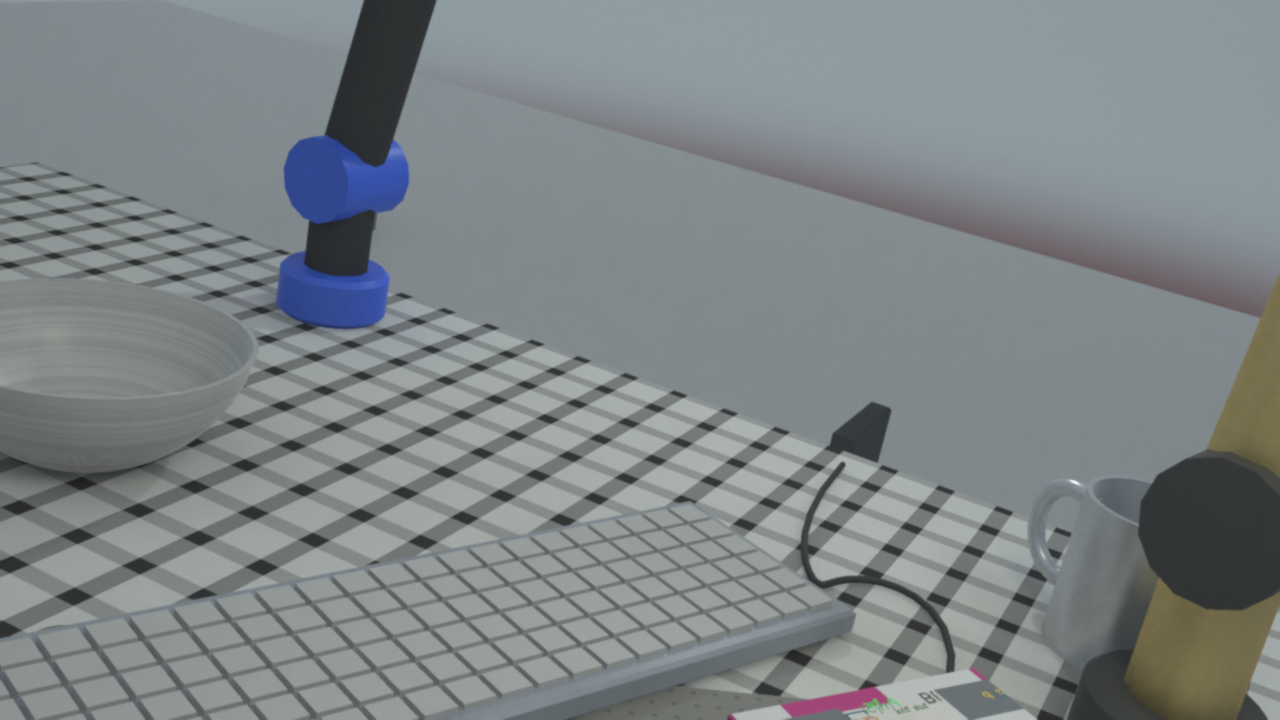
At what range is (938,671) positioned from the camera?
736 millimetres

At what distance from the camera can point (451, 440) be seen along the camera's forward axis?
887mm

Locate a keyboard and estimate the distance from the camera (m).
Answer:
(441, 633), 0.646 m

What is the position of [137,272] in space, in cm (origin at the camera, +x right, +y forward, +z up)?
(-36.3, 105.9, 6.3)

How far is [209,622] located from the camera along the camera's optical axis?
620mm

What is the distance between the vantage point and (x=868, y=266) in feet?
14.38

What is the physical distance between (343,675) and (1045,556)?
1.359ft

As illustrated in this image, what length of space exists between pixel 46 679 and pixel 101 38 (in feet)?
17.45

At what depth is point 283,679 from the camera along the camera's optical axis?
594 mm

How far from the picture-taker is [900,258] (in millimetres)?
4551

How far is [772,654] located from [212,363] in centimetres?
36.1

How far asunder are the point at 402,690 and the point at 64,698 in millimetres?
129

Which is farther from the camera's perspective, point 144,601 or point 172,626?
point 144,601

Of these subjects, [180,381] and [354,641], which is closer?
[354,641]

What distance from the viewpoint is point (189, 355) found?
84.5 centimetres

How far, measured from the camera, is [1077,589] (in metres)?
0.76

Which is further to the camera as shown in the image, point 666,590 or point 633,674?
point 666,590

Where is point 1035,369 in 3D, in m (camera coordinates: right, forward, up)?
(1.004, 3.718, -0.024)
